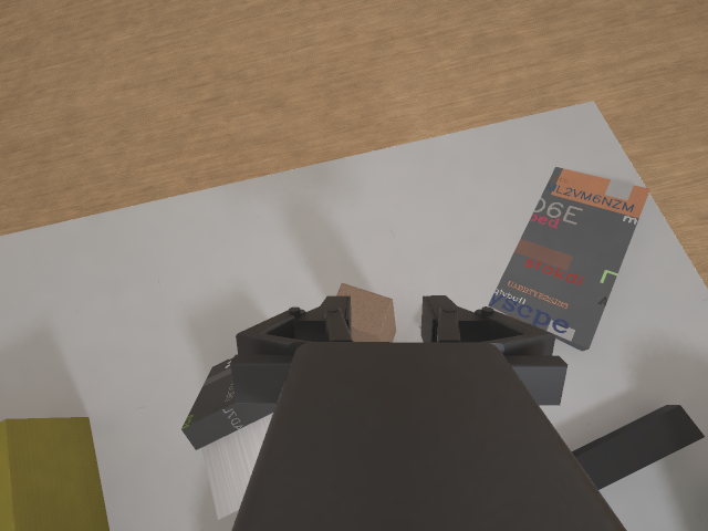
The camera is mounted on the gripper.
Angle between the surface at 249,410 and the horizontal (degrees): 38°
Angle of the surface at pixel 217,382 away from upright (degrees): 38°
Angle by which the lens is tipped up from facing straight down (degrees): 24°
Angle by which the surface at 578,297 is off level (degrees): 8°
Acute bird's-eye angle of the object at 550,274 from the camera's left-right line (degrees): 59°
